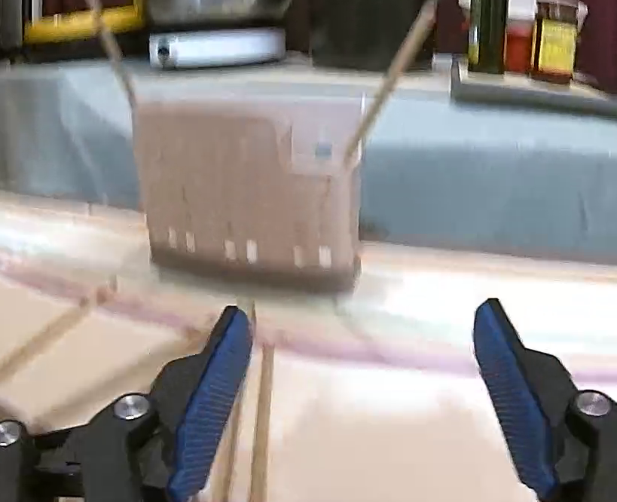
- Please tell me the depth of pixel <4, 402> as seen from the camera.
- I'd say 0.240 m.
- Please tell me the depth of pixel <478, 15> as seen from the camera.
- I'd say 0.572 m.
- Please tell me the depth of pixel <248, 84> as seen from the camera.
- I'd say 0.659 m.
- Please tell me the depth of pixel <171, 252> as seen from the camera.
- I'd say 0.392 m.
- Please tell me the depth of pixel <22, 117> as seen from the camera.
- I'd say 0.712 m.
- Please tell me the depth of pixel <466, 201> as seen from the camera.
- I'd say 0.523 m.
